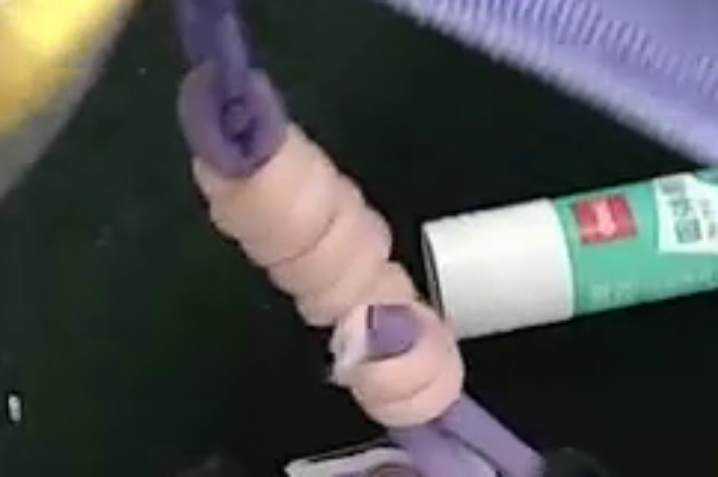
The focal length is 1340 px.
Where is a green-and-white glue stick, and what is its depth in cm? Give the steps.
Pixel: (547, 262)
Edges: (640, 184), (662, 297)
Apparent span = sqrt((662 - 640)^2 + (297 - 184)^2) = 115 px
Actual span ≈ 1.9 cm
Distance = focal length * actual span / apparent span = 1340 * 1.9 / 115 = 22.1 cm
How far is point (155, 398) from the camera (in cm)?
22.9
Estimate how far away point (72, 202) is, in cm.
23.5
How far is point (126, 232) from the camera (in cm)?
23.4
